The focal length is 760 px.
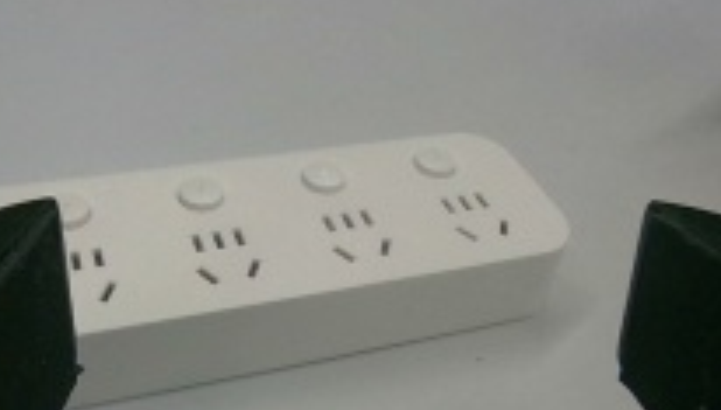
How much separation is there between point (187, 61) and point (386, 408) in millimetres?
219

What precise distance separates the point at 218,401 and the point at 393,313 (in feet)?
0.193

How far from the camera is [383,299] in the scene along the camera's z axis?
225 millimetres

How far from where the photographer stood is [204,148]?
1.029 feet

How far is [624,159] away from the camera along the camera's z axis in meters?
0.352

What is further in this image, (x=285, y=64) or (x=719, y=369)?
(x=285, y=64)

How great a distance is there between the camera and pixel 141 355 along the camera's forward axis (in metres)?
0.201

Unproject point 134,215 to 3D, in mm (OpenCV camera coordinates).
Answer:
(-69, 3, 227)

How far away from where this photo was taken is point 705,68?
439 millimetres

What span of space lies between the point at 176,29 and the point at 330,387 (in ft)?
0.791

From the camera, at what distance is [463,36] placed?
0.431 meters

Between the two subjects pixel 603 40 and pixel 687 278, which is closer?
pixel 687 278

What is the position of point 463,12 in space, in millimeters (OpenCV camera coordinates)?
(58, -110, 457)

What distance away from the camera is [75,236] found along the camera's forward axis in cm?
21.7

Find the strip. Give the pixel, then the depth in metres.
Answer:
(253, 257), 0.221 metres

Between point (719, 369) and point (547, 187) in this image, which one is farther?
point (547, 187)

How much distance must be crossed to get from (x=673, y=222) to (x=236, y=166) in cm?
17.6

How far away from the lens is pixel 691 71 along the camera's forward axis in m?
0.432
